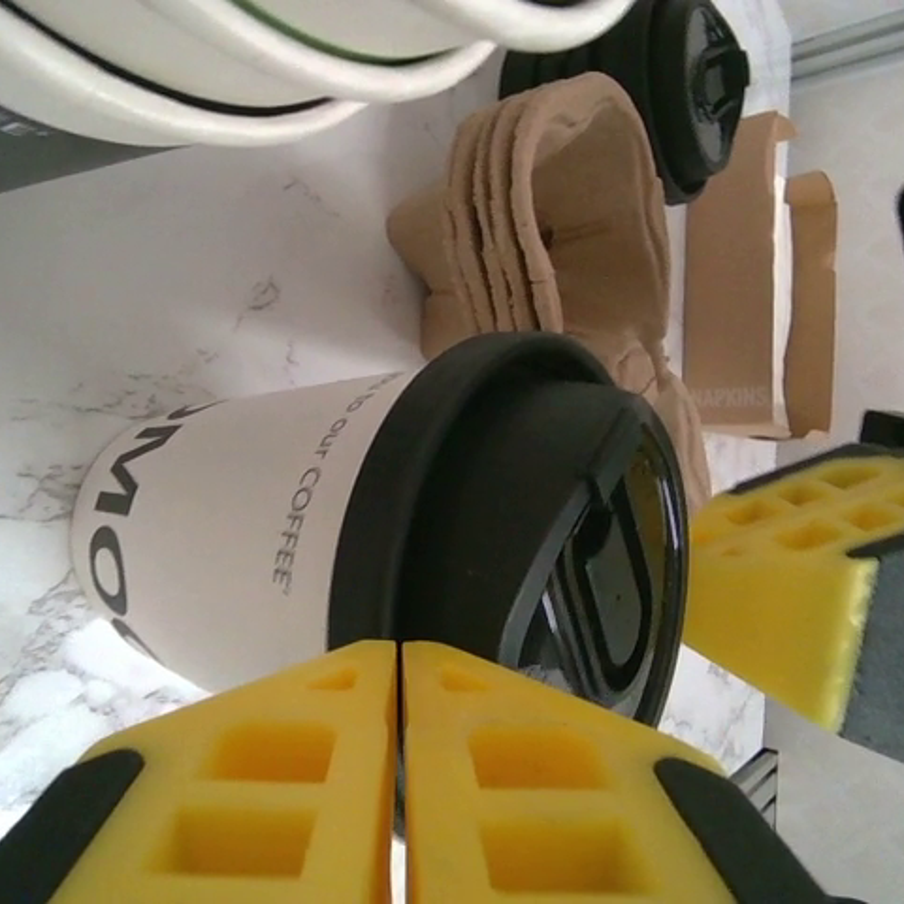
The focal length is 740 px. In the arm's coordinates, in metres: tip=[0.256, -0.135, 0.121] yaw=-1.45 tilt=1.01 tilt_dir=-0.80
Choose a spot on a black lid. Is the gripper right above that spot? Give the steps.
Black lid: at (539, 518)
Going straight down, the gripper lands at: (245, 640)
Gap right in the image ~ 0.010 m
Gap up in the image ~ 0.021 m
Image right, in the arm's axes = (cos(yaw), sin(yaw)) = (cos(-1.45), sin(-1.45)) = (0.121, -0.993)
Image up, in the arm's axes = (-sin(yaw), cos(yaw)) = (0.993, 0.121)
Move = gap right * image right + gap up * image up = 0.010 * (0.121, -0.993) + 0.021 * (0.993, 0.121) = (0.022, -0.007) m
Goal = tip + move = (0.256, -0.135) + (0.022, -0.007) = (0.278, -0.142) m
Distance to move = sqrt(0.022**2 + (-0.007)**2) = 0.023 m
Lined up (within 0.02 m)? 0.023 >= 0.02, so no
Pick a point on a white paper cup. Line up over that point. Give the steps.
White paper cup: at (238, 528)
Going straight down, the gripper lands at: (245, 640)
Gap right in the image ~ 0.002 m
Gap up in the image ~ 0.018 m
Image right, in the arm's axes = (cos(yaw), sin(yaw)) = (cos(-1.45), sin(-1.45)) = (0.121, -0.993)
Image up, in the arm's axes = (-sin(yaw), cos(yaw)) = (0.993, 0.121)
Move = gap right * image right + gap up * image up = 0.002 * (0.121, -0.993) + 0.018 * (0.993, 0.121) = (0.018, 0.000) m
Goal = tip + move = (0.256, -0.135) + (0.018, 0.000) = (0.274, -0.135) m
Distance to move = sqrt(0.018**2 + 0.000**2) = 0.018 m
Lined up before the move (within 0.02 m)? 0.018 < 0.02, so yes
